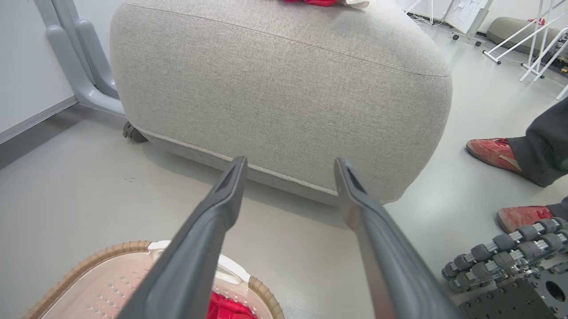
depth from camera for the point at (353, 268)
approximately 401 millimetres
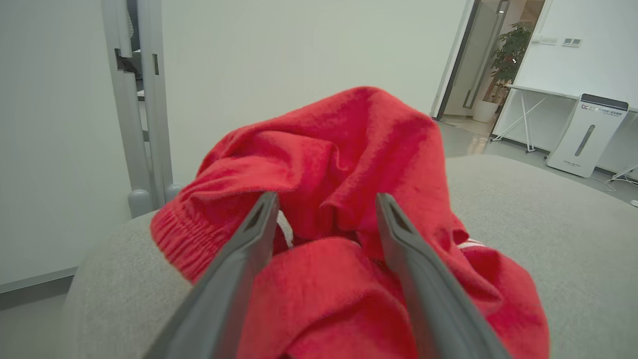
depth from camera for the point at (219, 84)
approximately 522 millimetres
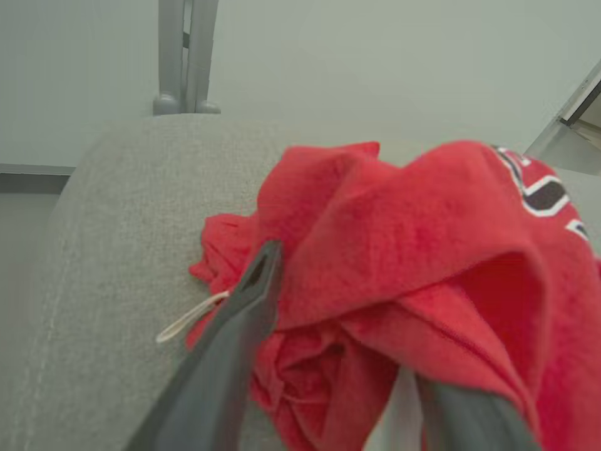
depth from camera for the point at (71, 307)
approximately 160 millimetres
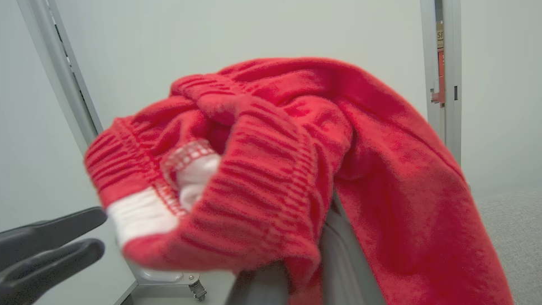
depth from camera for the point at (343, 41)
approximately 658 millimetres
